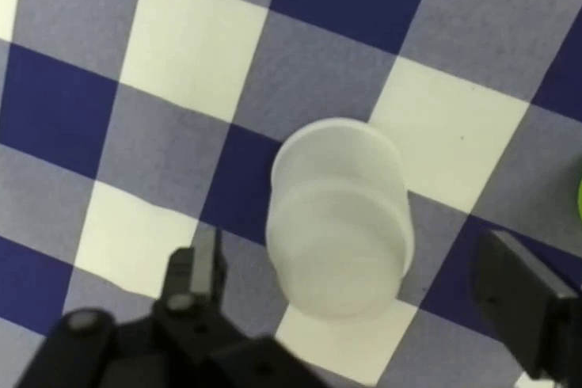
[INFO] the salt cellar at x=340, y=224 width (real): 3.7 cm
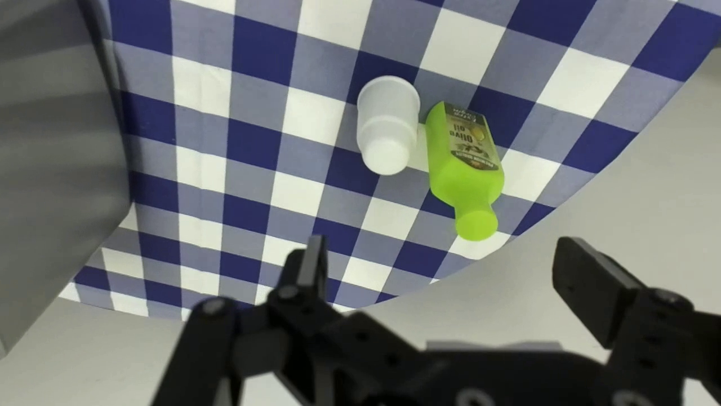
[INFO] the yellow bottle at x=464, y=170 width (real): 4.0 cm
